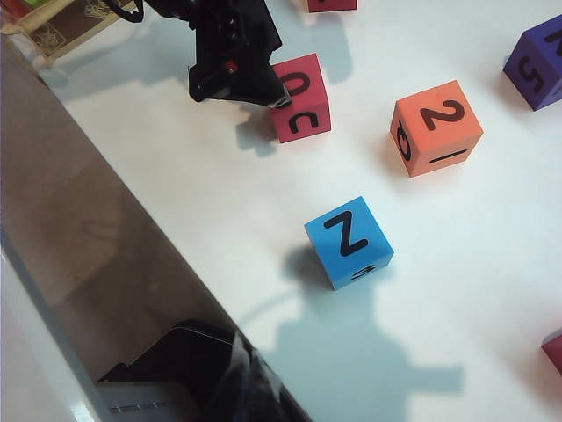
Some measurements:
How far in front of the tool tip does the orange block seen at (435, 131) sit along the gripper's pointing direction, ignoring sideways offset? Reply in plain English.
Answer: Still 23.7cm.
Hey, is the red block seen at (305, 118) within 10cm of your fingertips right now? True or false?
Answer: false
Would moving the gripper 7cm in its pointing direction leave it still before the blue block seen at (352, 246)? True or false?
Answer: true
Need the left-right offset of the blue block seen at (352, 246) wrt the fingertips. Reply in plain English.
Answer: Just about 5.4cm right.
Across and up/down, how far is the purple block seen at (533, 66) from where the TCP is pointing? Reply in plain English.
Answer: 20.9cm right and 0.9cm up to line up with the purple block seen at (533, 66).
